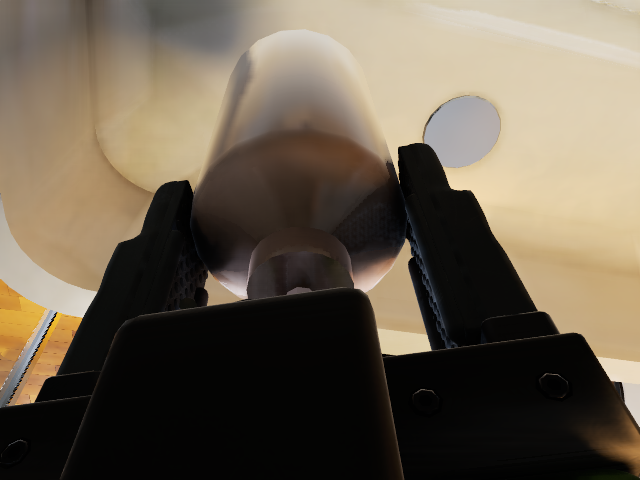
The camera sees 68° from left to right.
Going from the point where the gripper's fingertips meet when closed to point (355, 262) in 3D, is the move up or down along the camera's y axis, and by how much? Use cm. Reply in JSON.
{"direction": "down", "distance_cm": 2.0}

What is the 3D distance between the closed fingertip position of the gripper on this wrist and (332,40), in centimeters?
8.4

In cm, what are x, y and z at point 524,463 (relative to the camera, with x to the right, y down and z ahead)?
(2.5, 2.8, 5.9)

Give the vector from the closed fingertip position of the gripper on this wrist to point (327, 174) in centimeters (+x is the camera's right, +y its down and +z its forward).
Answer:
(0.9, -0.3, -3.5)

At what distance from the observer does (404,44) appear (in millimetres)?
323

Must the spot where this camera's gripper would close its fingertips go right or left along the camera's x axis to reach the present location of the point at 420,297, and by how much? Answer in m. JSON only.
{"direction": "right", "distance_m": 0.034}

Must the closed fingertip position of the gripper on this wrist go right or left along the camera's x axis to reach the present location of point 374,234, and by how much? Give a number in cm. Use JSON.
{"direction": "right", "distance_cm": 2.2}

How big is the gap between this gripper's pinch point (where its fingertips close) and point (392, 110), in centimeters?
22.0

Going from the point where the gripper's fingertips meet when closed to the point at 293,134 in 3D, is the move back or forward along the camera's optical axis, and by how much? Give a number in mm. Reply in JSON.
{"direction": "back", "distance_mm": 34}

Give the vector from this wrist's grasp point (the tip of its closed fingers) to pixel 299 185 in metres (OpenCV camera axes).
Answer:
(0.002, 0.000, -0.035)

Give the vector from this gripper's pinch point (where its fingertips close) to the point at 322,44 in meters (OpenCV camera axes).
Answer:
(0.008, -0.064, 0.032)

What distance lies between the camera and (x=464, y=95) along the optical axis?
0.35 m

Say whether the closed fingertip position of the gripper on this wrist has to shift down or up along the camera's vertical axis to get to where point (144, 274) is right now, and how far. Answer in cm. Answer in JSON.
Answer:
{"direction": "down", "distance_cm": 2.2}

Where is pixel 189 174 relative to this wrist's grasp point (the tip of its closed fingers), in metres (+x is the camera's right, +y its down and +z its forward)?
(-0.094, -0.037, 0.209)

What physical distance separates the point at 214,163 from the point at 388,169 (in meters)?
0.05

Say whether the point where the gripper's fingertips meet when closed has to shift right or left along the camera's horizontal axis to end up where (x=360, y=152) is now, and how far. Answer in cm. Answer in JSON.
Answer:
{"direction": "right", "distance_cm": 1.8}

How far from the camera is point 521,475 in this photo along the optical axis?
0.06m

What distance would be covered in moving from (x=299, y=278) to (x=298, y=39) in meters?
0.11

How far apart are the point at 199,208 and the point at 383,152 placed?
0.182 feet

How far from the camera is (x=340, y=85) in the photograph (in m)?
0.16
